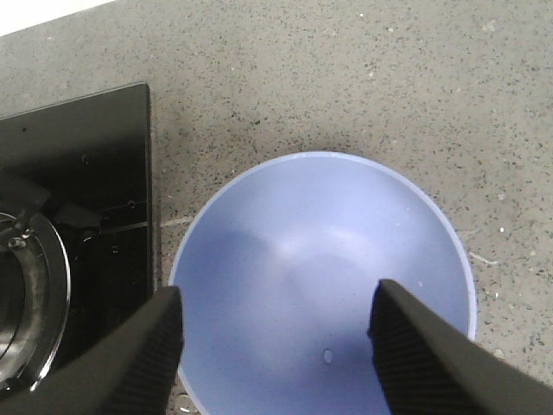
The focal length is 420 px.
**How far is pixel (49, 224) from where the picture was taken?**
Estimated at 13 inches.

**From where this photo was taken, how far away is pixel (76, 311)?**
Close to 12 inches.

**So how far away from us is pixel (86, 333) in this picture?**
The depth is 12 inches.

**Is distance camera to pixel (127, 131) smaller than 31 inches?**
yep

